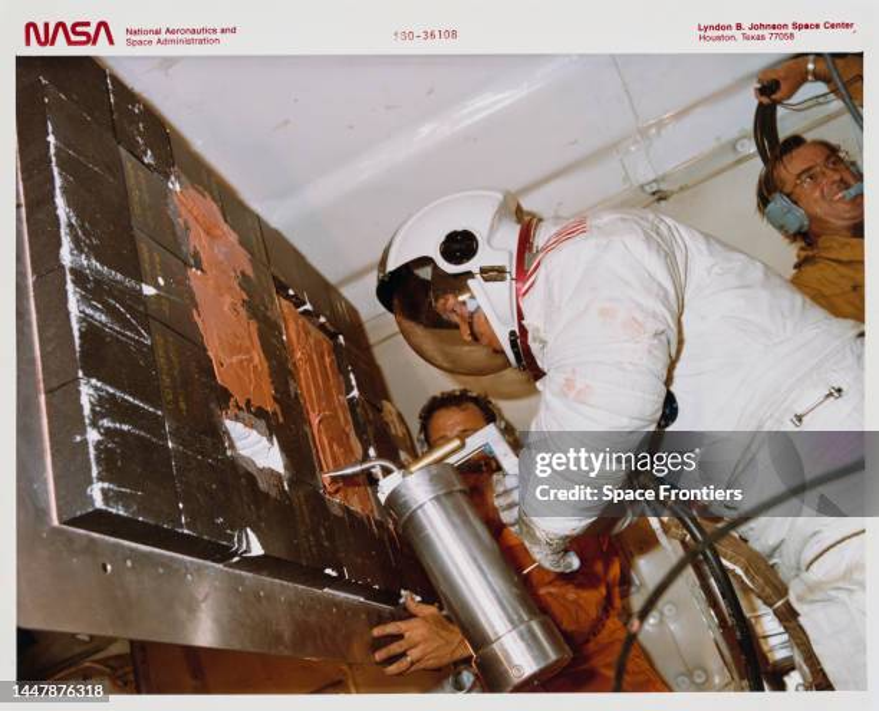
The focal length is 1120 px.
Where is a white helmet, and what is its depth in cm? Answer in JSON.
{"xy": [457, 277], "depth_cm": 215.4}
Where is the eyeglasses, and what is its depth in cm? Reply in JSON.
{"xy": [819, 171], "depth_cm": 258.8}
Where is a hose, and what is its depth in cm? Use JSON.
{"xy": [724, 593], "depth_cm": 190.5}
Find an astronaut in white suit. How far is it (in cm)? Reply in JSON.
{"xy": [639, 351], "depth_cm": 171.7}
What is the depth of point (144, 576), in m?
1.59
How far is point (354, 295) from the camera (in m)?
2.69
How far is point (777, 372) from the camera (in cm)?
184.1
